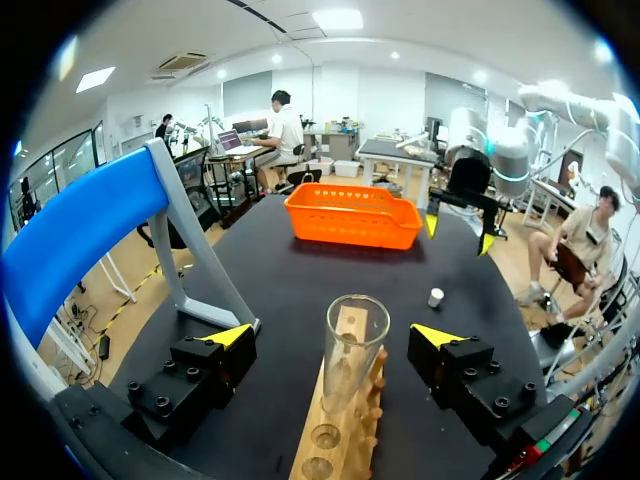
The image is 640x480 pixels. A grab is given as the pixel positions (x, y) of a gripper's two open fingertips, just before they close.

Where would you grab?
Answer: [[423, 296], [443, 306]]

